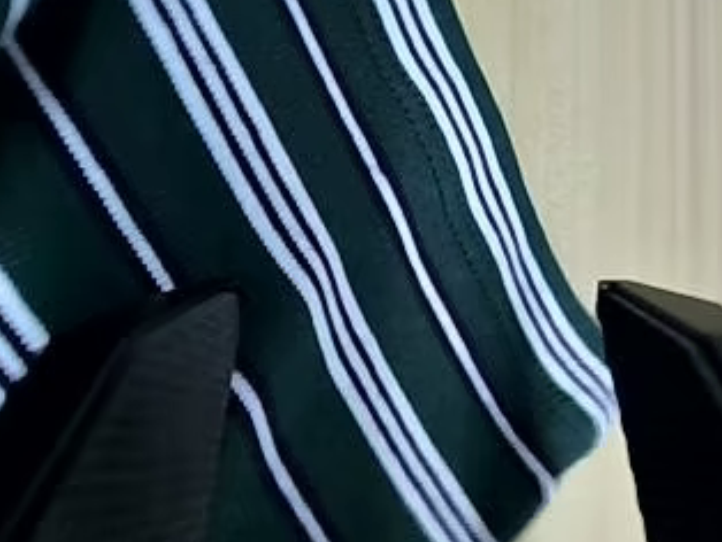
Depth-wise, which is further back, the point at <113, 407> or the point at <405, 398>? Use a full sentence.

Out of the point at <113, 407> and the point at <405, 398>, the one further from the camera is the point at <405, 398>.

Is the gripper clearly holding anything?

No, its fingers are apart with fabric between them, and it isn't clear whether they are touching it.

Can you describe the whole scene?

A close view shows dark green fabric with white and navy stripes running diagonally across it. A pale surface that looks like light wood shows at the right. Two black gripper fingers reach in from the lower left and the right edge.

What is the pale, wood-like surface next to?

The dark green fabric

